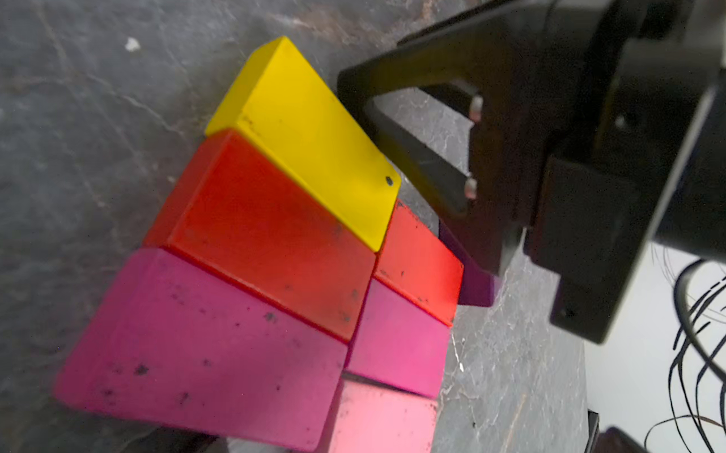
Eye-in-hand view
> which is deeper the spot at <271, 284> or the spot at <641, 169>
That's the spot at <271, 284>.
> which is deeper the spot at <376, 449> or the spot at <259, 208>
That's the spot at <376, 449>.
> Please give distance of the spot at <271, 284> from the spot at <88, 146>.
I'd say 46 mm.
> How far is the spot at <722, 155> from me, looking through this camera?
It's 70 mm away.
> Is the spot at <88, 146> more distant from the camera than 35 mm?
yes
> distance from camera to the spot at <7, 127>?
76 mm from the camera.
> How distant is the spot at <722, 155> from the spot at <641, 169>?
The distance is about 28 mm.
